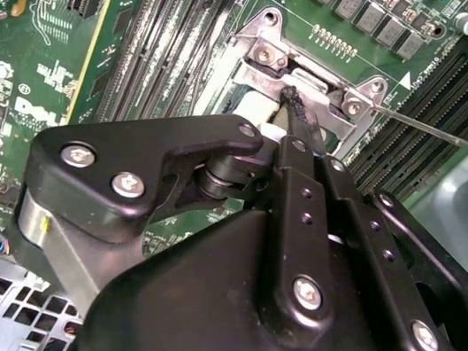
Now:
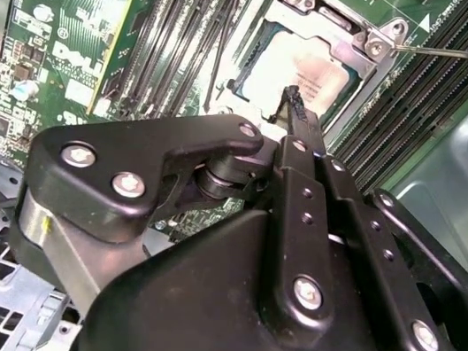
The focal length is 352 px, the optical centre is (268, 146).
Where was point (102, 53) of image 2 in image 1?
[66, 109]
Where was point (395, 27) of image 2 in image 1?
[374, 84]
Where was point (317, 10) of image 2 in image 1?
[290, 71]
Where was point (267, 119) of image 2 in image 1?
hidden
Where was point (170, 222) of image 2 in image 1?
hidden
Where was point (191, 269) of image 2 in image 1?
on the gripper
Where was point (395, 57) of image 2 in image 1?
[374, 115]
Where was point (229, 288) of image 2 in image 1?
on the gripper
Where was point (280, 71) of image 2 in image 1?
hidden
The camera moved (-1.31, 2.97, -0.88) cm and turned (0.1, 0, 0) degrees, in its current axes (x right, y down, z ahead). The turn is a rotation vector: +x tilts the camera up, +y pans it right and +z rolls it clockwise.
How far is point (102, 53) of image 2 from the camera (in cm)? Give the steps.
In image 1: (66, 109)
Lens distortion: small
Without the rotation = (66, 109) rotated by (-0.1, 0, 0) degrees = (66, 110)
Disparity in y = 110 - 53 = 57 px
Pixels from centre = 110 - 146 = -36 px
Depth = (focal length * move down - pixels from centre * move ahead) / disparity = (352 * 2.97 - (-36) * (-0.88)) / 57 = (1045.44 - 31.68) / 57 = 1013.76 / 57 = 17.8 cm
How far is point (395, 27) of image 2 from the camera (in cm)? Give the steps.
In image 1: (374, 84)
Lens distortion: small
Without the rotation = (374, 84) rotated by (-0.1, 0, 0) degrees = (374, 85)
Disparity in y = 85 - 27 = 58 px
Pixels from centre = 85 - 146 = -61 px
Depth = (focal length * move down - pixels from centre * move ahead) / disparity = (352 * 2.97 - (-61) * (-0.88)) / 58 = (1045.44 - 53.68) / 58 = 991.76 / 58 = 17.1 cm
